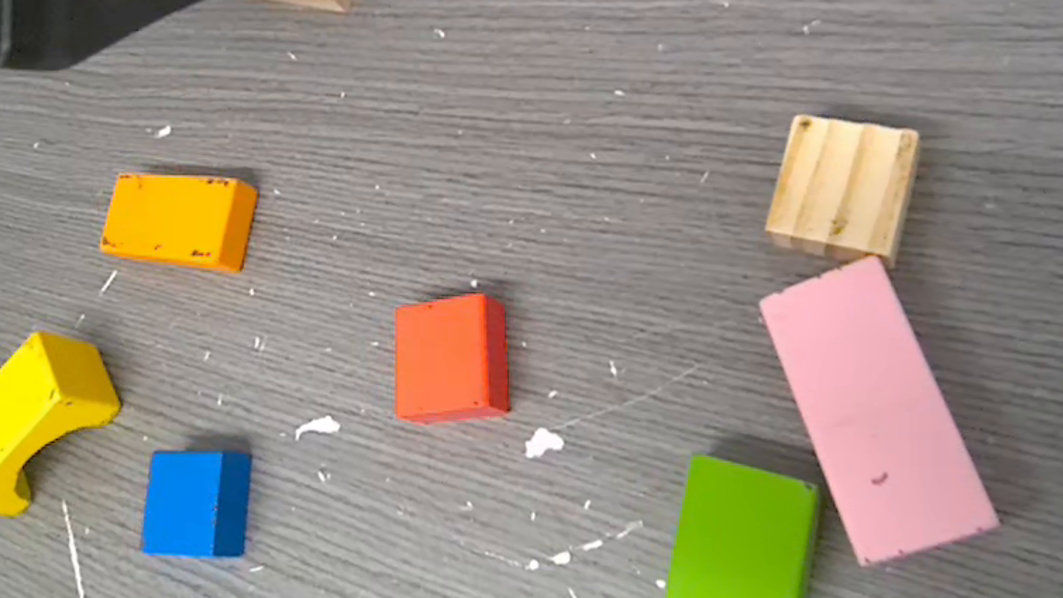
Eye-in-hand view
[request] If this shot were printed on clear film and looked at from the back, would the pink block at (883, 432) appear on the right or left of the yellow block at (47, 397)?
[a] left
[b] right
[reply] a
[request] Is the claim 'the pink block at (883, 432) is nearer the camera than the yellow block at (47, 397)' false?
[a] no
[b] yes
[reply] a
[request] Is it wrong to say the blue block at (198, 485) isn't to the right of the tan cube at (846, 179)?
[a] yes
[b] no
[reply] b
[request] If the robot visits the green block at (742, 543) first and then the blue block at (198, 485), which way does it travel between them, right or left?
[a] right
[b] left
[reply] b
